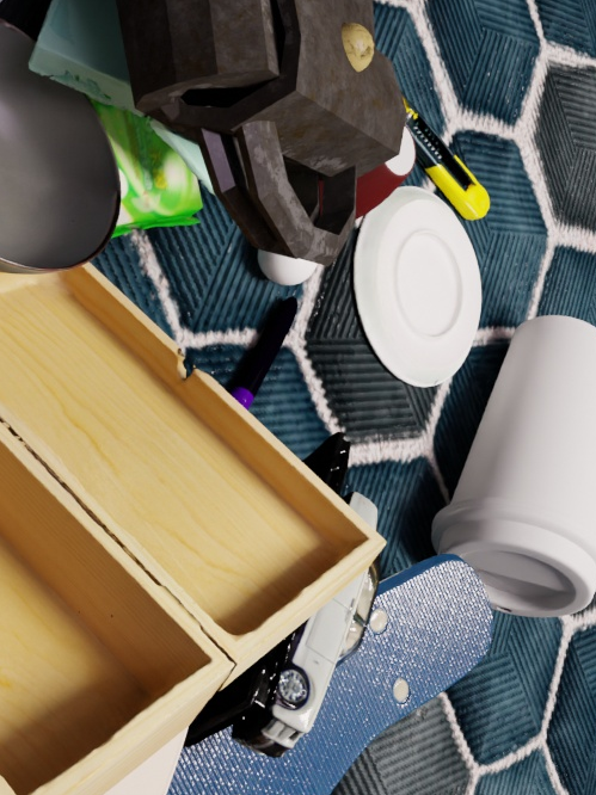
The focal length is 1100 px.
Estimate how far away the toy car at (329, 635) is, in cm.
64.1
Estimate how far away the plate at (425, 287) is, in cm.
84.6
